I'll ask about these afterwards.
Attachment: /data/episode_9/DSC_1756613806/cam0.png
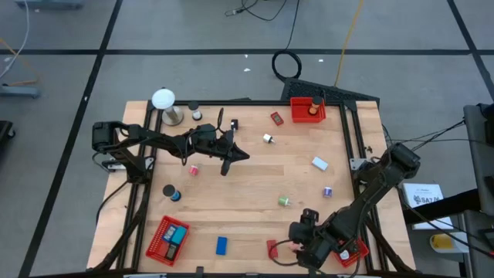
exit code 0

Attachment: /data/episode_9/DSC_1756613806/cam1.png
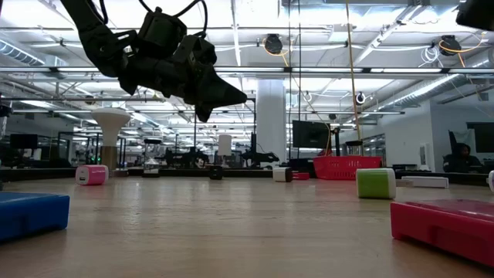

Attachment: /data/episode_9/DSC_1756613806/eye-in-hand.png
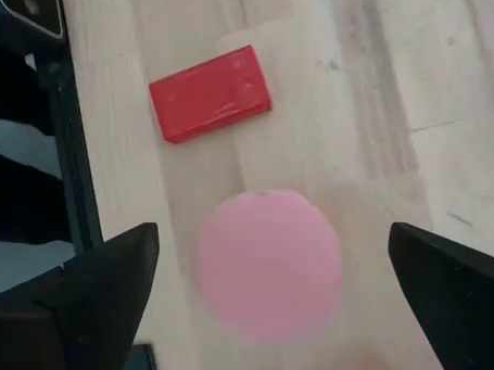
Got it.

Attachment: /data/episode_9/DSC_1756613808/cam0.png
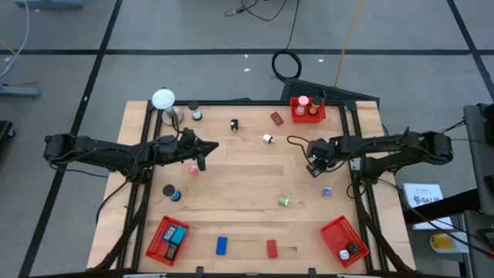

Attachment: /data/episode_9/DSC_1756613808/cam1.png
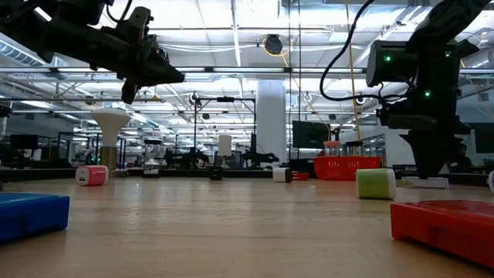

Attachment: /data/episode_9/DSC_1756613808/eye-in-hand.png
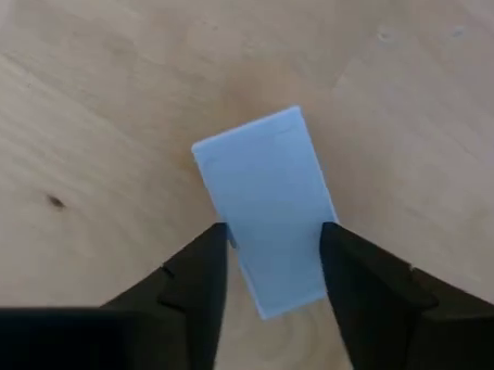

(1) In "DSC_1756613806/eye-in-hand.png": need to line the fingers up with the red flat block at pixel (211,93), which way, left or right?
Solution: left
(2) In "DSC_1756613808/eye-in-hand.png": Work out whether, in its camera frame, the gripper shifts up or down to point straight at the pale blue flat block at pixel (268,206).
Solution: up
